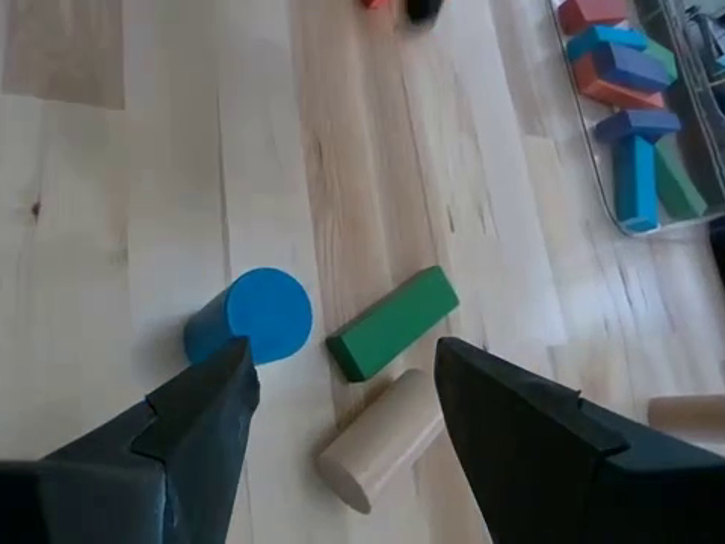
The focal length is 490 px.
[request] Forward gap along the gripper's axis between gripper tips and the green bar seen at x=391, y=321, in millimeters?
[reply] 115 millimeters
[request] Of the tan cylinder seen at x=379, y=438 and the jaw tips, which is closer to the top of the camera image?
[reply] The jaw tips
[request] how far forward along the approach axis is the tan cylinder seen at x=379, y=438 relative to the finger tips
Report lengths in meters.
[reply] 0.070 meters
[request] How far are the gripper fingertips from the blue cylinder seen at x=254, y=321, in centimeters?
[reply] 5.0 centimeters
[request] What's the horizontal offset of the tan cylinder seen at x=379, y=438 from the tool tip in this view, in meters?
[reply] Right by 0.018 meters
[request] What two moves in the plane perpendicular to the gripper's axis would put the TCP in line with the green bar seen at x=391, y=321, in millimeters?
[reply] Right by 28 millimeters, down by 47 millimeters
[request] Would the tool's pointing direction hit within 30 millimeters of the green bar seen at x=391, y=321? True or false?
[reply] False
